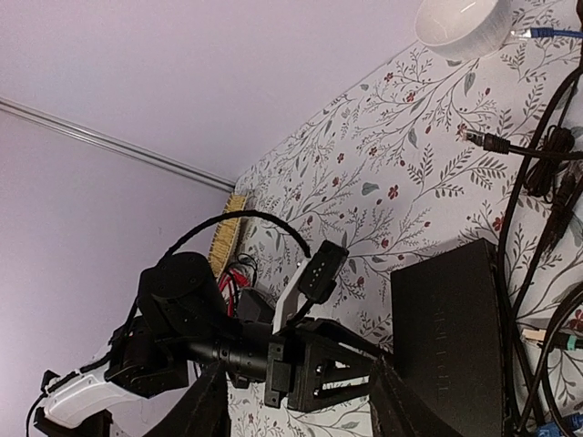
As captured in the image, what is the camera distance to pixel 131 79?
21.39 inches

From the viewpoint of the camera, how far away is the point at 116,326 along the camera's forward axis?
704 millimetres

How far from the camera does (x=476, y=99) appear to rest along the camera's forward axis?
26.9 cm

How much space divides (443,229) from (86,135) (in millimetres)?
913

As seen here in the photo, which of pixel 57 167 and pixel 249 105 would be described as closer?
pixel 249 105

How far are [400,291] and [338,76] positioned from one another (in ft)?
1.234

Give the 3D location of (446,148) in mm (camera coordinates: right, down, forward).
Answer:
(161, -72, 293)

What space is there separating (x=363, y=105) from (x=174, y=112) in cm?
43.0

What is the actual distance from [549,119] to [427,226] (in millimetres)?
158

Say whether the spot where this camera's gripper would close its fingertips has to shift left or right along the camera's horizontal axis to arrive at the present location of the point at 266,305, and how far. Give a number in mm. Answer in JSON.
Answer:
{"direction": "left", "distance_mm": 46}

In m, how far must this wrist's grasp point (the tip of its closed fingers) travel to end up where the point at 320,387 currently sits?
0.153

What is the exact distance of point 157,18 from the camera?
396 mm

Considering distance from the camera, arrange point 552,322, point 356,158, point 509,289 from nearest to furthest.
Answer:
point 552,322, point 509,289, point 356,158

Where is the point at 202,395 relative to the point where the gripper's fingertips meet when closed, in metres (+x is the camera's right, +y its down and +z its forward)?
(-0.025, -0.005, -0.023)

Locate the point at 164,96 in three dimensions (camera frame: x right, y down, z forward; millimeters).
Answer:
(-276, -260, 591)

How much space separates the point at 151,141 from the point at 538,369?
2.943ft

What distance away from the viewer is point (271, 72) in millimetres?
500

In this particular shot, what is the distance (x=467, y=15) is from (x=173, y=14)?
1.362 feet

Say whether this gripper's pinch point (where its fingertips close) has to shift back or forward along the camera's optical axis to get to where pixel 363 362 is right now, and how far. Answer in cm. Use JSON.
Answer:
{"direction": "forward", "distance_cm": 13.4}

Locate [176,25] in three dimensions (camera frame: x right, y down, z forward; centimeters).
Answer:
(-18.9, -31.1, 41.1)

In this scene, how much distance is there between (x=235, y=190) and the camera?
91.2cm

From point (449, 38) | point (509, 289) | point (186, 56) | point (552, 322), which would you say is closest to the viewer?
point (552, 322)

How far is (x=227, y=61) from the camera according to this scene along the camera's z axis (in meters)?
0.484

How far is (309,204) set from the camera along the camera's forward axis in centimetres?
50.6

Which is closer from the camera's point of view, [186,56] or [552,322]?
[552,322]

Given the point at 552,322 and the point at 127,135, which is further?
the point at 127,135

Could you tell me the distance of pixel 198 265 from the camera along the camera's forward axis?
0.810ft
